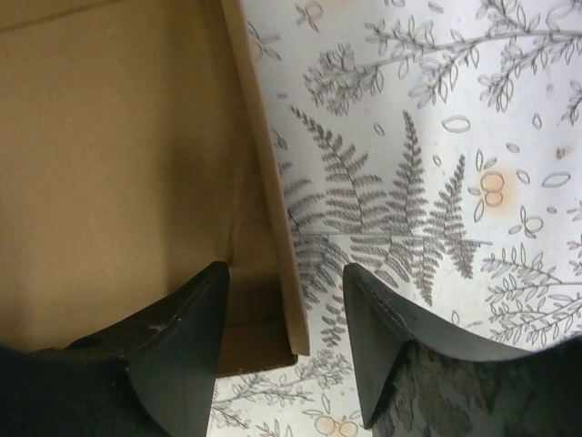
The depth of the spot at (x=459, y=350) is 6.8cm.
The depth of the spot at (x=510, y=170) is 15.3cm.
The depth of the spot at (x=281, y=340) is 15.6cm.
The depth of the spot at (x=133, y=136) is 15.2cm.
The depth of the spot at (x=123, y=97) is 15.0cm.
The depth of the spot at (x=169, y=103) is 15.0cm.
